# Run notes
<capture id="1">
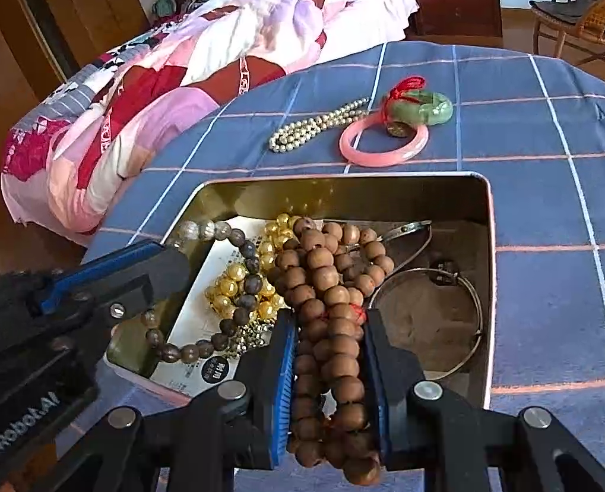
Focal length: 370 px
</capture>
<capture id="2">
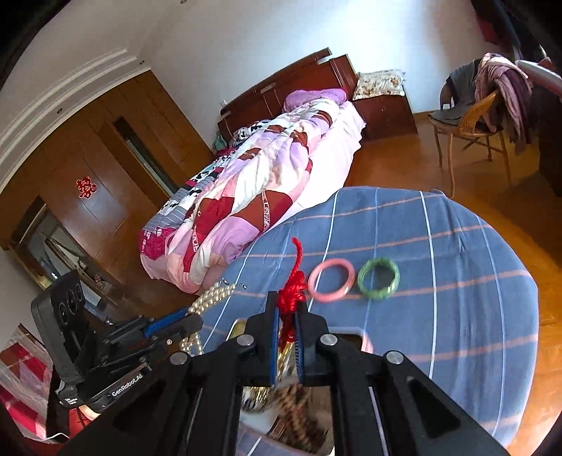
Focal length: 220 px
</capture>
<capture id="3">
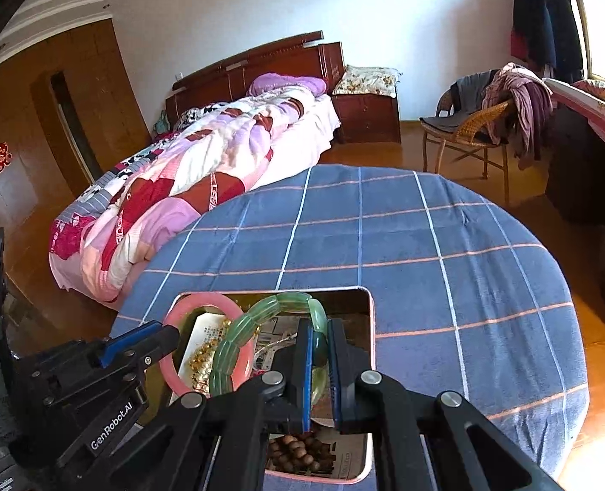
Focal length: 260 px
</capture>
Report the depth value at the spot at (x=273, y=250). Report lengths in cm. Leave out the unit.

33.6

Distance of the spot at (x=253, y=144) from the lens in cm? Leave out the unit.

93.2

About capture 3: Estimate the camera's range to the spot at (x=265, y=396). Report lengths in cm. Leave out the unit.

6.6

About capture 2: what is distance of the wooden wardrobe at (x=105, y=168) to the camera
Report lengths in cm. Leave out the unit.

211.2

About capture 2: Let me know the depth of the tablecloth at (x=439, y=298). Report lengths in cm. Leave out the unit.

20.7

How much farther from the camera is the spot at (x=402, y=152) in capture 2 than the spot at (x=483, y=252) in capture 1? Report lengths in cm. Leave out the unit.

127.3

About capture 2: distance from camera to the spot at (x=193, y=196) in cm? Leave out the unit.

136.3

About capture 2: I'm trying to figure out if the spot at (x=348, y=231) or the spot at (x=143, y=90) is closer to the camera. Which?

spot at (x=348, y=231)

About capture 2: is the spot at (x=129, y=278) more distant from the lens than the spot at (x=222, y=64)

Yes

